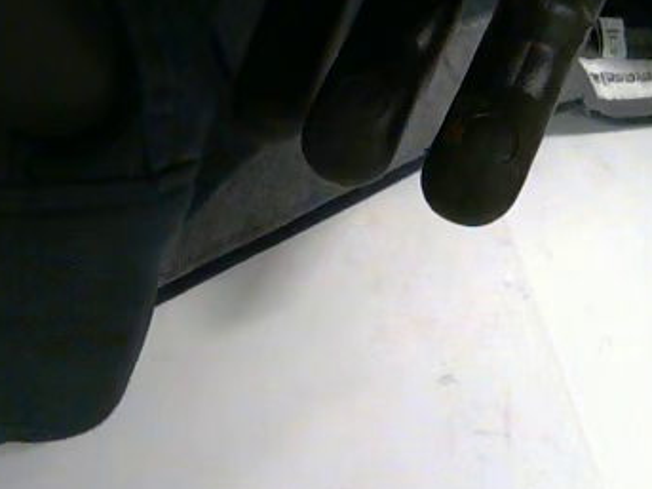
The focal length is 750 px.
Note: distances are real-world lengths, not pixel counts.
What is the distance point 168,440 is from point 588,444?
0.482 ft

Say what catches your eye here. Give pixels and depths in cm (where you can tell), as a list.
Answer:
- white label (620, 82): 28.7 cm
- shorts (23, 305)

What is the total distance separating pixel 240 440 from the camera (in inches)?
6.56

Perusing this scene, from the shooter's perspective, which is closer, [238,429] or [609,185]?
[238,429]

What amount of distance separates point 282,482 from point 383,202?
81 mm

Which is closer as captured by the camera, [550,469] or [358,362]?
[358,362]

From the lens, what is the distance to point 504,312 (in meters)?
0.234

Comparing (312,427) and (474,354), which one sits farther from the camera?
(474,354)

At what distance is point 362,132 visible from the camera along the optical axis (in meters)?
0.121

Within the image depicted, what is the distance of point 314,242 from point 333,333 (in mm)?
23

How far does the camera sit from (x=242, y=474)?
0.541 feet

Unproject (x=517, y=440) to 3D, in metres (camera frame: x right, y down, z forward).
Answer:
(0.054, 0.056, 0.225)

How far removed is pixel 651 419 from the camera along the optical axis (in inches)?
10.68

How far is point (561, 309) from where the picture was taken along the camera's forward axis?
25.3 cm

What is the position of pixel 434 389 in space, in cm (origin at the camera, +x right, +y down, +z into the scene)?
(2.9, 3.9, 20.8)

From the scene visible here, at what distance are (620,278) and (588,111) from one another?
0.062m

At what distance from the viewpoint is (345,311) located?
0.194m

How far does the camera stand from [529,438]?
0.229m
